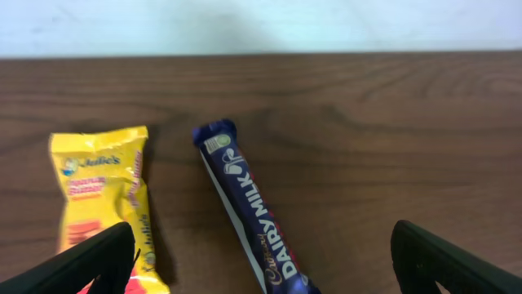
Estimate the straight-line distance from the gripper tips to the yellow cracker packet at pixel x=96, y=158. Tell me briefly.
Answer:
The yellow cracker packet at pixel x=96, y=158 lies roughly 14.3 centimetres from the fingertips.
